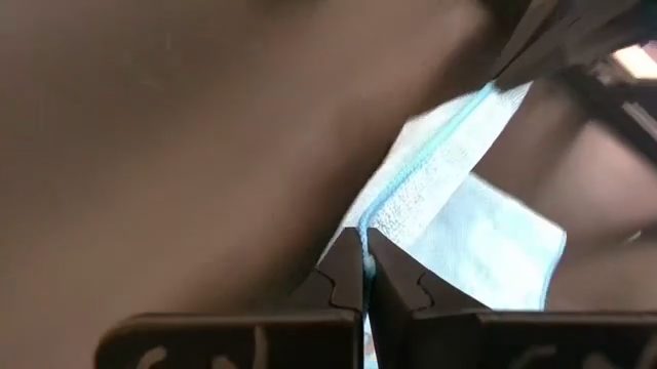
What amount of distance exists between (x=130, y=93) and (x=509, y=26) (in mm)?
418

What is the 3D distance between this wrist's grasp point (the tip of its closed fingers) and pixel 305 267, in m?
0.123

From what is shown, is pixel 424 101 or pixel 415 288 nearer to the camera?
pixel 415 288

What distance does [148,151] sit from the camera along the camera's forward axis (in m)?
0.216

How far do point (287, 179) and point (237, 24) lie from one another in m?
0.140

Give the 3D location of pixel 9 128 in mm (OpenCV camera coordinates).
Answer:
(-190, -35, 195)

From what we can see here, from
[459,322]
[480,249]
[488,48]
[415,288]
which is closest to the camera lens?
[459,322]

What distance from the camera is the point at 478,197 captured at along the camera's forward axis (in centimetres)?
29.2

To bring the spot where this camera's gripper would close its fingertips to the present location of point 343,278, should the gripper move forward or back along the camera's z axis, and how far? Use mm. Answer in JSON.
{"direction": "back", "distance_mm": 39}

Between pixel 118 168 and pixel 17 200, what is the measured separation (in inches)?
2.03

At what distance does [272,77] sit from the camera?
265mm

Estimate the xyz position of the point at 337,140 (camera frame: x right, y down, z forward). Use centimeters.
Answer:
(0.5, -3.7, 26.5)

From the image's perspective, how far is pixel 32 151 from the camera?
194mm

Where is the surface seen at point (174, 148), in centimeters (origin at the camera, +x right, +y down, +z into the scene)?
(-10.5, -2.7, 22.2)

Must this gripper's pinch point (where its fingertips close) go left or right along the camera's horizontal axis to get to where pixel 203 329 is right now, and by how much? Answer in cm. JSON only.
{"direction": "left", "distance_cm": 2.4}

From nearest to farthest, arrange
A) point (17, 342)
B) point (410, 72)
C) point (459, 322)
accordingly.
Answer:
point (459, 322) < point (17, 342) < point (410, 72)

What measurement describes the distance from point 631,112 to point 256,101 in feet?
1.503

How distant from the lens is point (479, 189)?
296 mm

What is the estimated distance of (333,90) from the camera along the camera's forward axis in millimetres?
280

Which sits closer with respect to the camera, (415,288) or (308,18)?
(415,288)

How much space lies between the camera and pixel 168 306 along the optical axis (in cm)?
19.1

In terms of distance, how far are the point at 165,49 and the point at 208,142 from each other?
8.1 centimetres

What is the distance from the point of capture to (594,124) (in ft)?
1.292

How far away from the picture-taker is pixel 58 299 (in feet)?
0.577

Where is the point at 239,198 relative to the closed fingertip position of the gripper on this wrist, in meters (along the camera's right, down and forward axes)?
(-0.072, -0.012, 0.116)

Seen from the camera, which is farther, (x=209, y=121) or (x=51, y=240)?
(x=209, y=121)

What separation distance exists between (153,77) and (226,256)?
138 millimetres
